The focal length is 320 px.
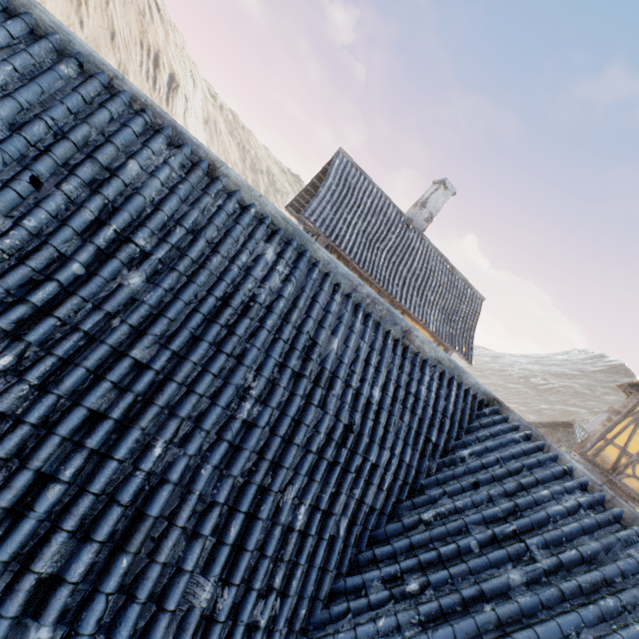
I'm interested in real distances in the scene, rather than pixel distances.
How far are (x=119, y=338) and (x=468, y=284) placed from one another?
1614 cm

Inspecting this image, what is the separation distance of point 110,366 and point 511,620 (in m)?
3.80

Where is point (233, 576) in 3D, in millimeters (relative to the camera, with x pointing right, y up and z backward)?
(-675, -2010, -2498)

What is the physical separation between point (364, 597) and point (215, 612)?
1.36 meters

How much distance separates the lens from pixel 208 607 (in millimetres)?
2377

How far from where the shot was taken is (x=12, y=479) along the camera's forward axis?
75.9 inches

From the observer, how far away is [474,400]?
4707mm

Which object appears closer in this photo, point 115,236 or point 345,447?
point 115,236

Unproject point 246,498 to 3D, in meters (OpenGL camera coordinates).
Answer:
(-0.62, -1.52, -2.71)

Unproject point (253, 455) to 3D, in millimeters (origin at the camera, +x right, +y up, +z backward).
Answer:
(-593, -1217, -2854)

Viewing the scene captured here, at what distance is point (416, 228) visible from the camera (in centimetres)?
1420

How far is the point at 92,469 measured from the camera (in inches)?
86.8

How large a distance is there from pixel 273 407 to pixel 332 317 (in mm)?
1199

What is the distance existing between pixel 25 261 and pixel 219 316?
1.36 m

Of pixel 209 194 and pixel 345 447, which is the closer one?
pixel 209 194

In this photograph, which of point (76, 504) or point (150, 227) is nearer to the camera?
point (76, 504)

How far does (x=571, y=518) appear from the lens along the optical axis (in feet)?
10.6

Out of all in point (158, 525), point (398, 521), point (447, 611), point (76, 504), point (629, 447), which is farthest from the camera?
point (629, 447)

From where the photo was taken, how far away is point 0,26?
2.32 m

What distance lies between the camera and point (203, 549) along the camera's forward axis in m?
2.45

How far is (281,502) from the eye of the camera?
289cm

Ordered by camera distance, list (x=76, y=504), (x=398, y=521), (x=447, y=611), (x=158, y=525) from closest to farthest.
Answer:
1. (x=76, y=504)
2. (x=158, y=525)
3. (x=447, y=611)
4. (x=398, y=521)

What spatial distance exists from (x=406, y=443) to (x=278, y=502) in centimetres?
171
